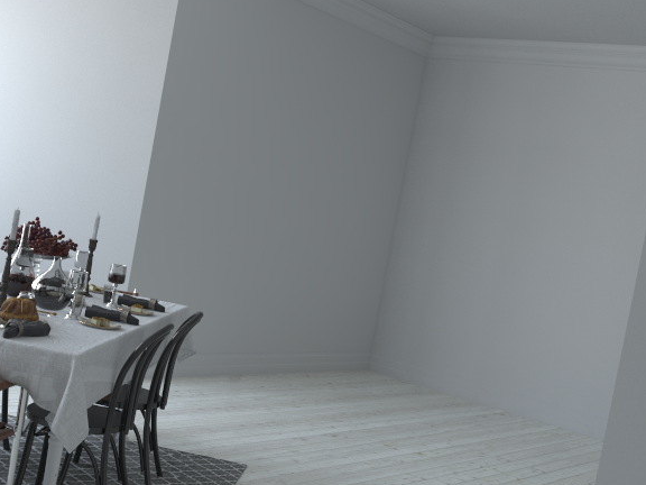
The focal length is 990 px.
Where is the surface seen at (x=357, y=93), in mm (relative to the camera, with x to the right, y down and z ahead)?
(310, -1353, 9083)

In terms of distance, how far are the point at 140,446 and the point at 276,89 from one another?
4.15m

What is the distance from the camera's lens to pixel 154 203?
732cm

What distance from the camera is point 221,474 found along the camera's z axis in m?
5.35

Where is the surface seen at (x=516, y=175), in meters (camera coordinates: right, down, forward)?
(1.78, -0.61, 9.22)

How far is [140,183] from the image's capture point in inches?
284

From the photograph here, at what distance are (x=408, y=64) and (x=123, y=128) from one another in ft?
11.5

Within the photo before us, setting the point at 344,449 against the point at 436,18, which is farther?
the point at 436,18

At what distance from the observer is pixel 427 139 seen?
32.2 feet

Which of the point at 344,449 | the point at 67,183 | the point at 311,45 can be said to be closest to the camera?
the point at 344,449

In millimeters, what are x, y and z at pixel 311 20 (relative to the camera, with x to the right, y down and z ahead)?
(-100, -1863, 8389)

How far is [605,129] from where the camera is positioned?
344 inches

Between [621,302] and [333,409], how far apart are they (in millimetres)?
2719

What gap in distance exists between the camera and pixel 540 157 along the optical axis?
358 inches

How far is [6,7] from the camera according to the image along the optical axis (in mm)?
6873

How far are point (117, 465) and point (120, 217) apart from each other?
302 centimetres

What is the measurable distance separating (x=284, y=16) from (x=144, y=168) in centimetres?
187

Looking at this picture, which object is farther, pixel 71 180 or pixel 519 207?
pixel 519 207

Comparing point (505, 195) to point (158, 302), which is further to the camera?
point (505, 195)

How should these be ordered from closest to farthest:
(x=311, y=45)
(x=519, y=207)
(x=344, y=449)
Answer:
(x=344, y=449) < (x=311, y=45) < (x=519, y=207)

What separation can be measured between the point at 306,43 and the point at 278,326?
2.45m

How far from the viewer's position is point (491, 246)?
9306 mm

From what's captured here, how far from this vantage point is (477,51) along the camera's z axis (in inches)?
373
